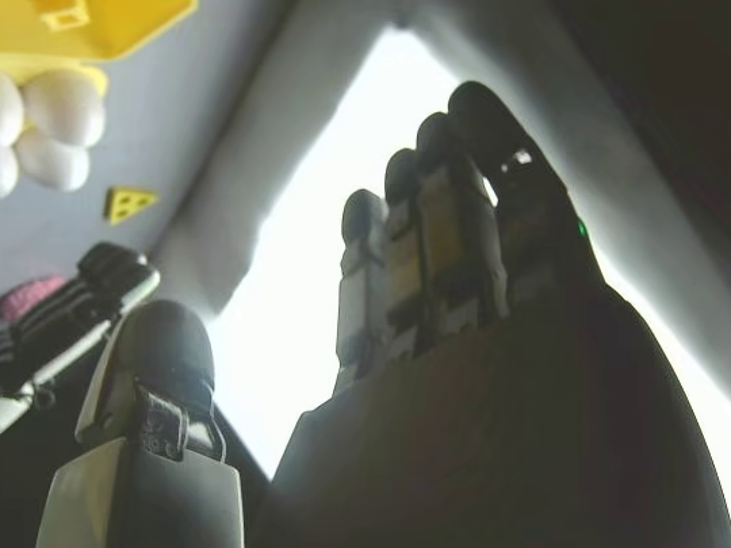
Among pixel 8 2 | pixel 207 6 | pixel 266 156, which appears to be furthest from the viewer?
pixel 266 156

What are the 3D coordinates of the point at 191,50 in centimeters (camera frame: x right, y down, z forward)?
(-13.5, -17.4, 35.3)

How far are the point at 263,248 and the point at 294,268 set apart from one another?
1.74 inches

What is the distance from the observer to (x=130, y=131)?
0.385 m

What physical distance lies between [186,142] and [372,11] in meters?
0.221

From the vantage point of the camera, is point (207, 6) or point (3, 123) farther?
point (207, 6)

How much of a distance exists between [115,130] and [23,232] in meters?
0.131

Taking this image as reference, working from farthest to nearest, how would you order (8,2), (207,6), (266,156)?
1. (266,156)
2. (207,6)
3. (8,2)

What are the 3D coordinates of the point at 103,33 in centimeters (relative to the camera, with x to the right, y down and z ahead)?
(-15.4, -14.2, 26.6)

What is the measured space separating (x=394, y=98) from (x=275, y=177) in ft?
0.508

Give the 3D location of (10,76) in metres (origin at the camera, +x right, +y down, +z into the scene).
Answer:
(-0.193, -0.108, 0.246)

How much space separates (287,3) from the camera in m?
0.373

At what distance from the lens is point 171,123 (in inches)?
16.06

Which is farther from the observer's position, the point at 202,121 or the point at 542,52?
the point at 202,121

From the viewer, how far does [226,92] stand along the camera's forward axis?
1.382ft

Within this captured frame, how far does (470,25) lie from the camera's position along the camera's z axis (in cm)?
30.5

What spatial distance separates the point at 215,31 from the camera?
0.353m

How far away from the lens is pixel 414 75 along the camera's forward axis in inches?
13.37

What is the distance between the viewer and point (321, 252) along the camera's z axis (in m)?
0.460

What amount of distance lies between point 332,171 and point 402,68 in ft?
0.375

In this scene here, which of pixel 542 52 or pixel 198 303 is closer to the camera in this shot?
pixel 542 52

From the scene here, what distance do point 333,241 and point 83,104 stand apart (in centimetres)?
23.4

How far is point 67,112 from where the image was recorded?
0.862ft
